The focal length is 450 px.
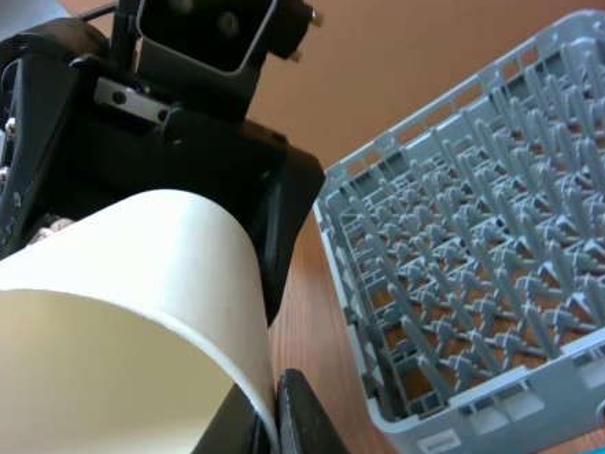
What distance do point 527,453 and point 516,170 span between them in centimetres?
38.1

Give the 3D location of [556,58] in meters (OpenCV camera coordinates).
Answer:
(0.393, -0.262, 0.717)

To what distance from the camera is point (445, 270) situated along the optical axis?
589 millimetres

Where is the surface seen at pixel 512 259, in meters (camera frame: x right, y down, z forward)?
(0.246, 0.039, 0.541)

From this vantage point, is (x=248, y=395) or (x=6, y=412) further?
(x=6, y=412)

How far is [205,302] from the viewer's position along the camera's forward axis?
0.076 metres

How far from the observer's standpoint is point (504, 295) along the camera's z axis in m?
0.523

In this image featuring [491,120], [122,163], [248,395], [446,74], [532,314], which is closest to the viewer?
[248,395]

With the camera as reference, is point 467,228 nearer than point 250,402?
No

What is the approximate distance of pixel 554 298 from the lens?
1.605 feet

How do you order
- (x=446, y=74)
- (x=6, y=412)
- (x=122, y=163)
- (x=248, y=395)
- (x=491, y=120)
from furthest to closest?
1. (x=446, y=74)
2. (x=491, y=120)
3. (x=122, y=163)
4. (x=6, y=412)
5. (x=248, y=395)

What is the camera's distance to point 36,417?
10.2cm

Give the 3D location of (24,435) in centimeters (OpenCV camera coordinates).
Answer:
(-6.5, 4.9, 9.9)

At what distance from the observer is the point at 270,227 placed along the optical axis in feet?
0.538

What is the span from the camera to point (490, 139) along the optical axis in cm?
71.3

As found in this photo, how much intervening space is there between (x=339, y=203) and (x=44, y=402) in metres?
0.702

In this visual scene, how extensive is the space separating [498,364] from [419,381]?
0.087 metres

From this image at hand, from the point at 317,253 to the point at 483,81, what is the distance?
0.390 m

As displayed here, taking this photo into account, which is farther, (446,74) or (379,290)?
(446,74)

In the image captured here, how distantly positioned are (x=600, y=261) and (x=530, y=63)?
373mm

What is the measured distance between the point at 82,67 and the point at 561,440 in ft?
1.513

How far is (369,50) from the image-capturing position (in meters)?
0.787

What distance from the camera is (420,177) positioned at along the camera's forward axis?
73.2 cm
